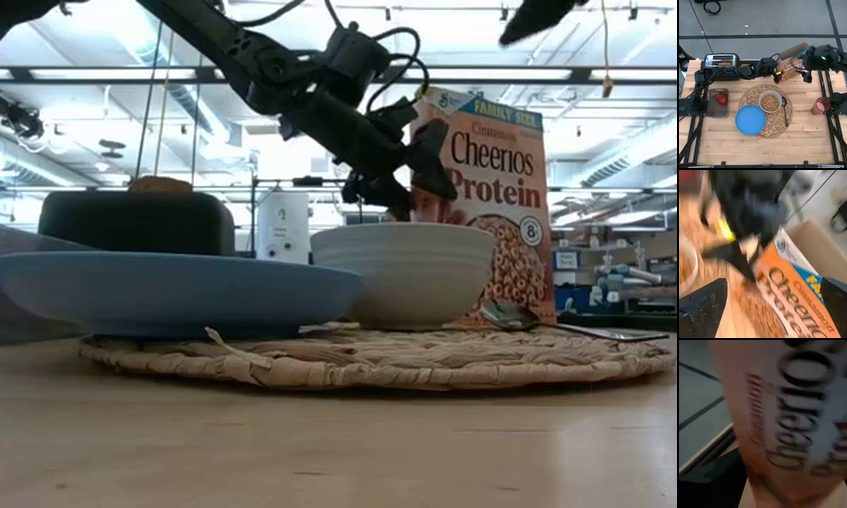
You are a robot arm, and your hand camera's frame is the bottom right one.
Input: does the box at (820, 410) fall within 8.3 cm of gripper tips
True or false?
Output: true
